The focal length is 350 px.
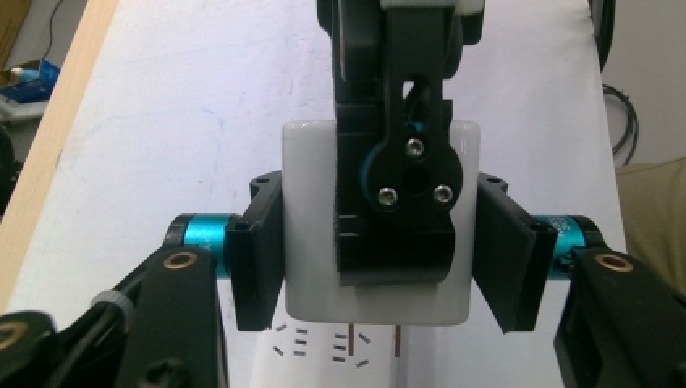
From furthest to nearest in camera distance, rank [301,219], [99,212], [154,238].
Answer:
[99,212] > [154,238] > [301,219]

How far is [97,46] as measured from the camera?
0.419 meters

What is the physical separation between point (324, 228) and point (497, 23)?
0.891 feet

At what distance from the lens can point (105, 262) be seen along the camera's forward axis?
0.313m

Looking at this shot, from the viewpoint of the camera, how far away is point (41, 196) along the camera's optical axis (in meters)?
0.365

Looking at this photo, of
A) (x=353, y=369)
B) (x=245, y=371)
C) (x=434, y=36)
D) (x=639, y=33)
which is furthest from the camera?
(x=639, y=33)

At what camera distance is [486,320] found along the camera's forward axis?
217 millimetres

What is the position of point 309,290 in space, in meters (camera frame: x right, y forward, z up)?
(-0.009, 0.091, -0.025)

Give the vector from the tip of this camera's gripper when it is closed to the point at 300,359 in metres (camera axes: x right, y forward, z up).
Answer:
(-0.036, 0.098, -0.093)

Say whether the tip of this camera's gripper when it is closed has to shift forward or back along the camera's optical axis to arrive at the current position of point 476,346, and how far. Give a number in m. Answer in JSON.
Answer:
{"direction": "forward", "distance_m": 0.100}

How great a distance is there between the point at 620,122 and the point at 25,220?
48.79 inches

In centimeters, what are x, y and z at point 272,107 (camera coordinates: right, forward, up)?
(-6.3, 31.4, 7.8)

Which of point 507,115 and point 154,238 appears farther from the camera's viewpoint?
point 154,238

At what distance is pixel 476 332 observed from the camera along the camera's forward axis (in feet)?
0.709

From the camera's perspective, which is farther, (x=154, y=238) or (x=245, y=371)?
(x=154, y=238)

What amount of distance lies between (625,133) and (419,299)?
1.123m

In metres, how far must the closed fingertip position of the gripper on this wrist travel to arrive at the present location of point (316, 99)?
0.213

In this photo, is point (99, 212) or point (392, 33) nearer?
point (392, 33)

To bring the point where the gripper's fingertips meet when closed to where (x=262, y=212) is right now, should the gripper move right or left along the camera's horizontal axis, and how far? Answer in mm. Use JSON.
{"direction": "left", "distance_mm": 27}

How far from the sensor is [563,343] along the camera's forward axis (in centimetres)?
7.2

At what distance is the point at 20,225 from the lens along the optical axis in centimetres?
36.0

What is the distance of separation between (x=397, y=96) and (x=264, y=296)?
5.0 centimetres

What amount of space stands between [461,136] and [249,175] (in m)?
0.242

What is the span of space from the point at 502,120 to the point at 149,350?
10.23 inches

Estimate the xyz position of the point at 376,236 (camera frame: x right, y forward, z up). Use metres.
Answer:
(0.007, 0.078, -0.009)

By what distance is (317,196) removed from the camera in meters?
0.086

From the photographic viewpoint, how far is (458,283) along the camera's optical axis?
0.294 feet
